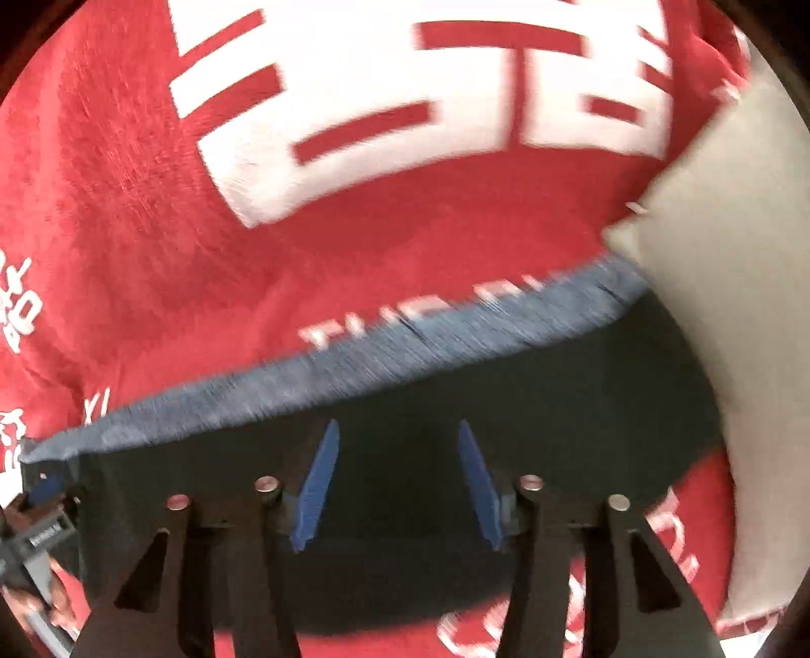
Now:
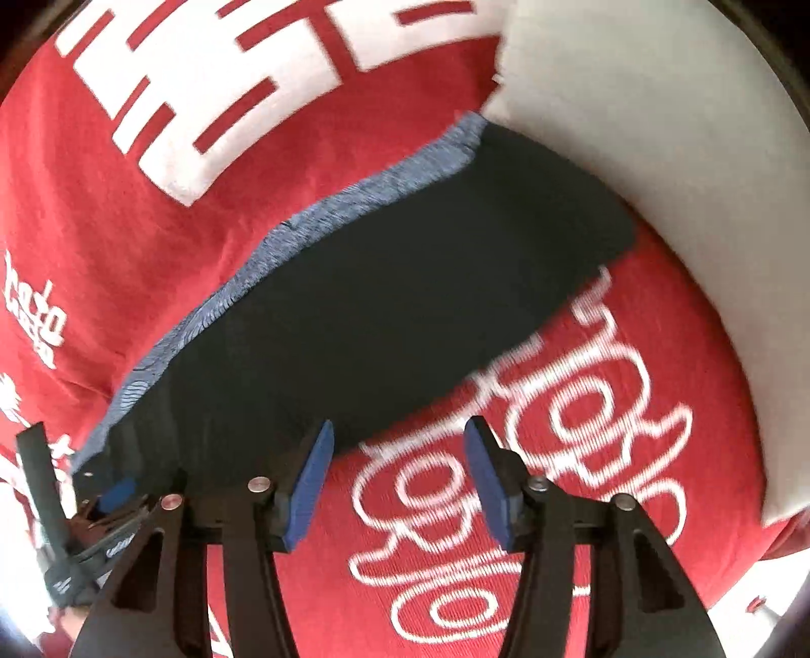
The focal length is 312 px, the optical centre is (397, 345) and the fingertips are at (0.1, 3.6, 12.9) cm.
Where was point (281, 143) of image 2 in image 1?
[399, 192]
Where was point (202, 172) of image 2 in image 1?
[288, 190]
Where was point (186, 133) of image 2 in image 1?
[286, 125]
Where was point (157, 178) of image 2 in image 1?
[220, 173]
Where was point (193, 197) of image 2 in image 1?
[261, 218]
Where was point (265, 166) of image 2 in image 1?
[367, 212]
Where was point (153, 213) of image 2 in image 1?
[196, 220]
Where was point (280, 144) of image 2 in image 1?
[397, 193]
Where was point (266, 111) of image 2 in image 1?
[403, 144]
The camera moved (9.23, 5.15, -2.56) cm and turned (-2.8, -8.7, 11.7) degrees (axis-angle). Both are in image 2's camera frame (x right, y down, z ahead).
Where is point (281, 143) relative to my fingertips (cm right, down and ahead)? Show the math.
In image 1: (399, 192)
Lens distortion: too large to triangulate
Estimated depth ≈ 18.0 cm
Right of the camera ≈ -8.5 cm
Down from the camera ≈ -14.6 cm
Offset = (right, down, depth) − fingertips = (-8.5, -14.6, 18.0) − (0.1, 3.6, 12.9) = (-8.6, -18.2, 5.1) cm
Between the fingers? no
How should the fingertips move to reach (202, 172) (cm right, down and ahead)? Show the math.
In image 1: (288, 190)
Lens distortion: too large to triangulate
Estimated depth ≈ 17.3 cm
Right of the camera ≈ -14.6 cm
Down from the camera ≈ -13.0 cm
Offset = (right, down, depth) − fingertips = (-14.6, -13.0, 17.3) − (0.1, 3.6, 12.9) = (-14.7, -16.6, 4.4) cm
Between the fingers? no
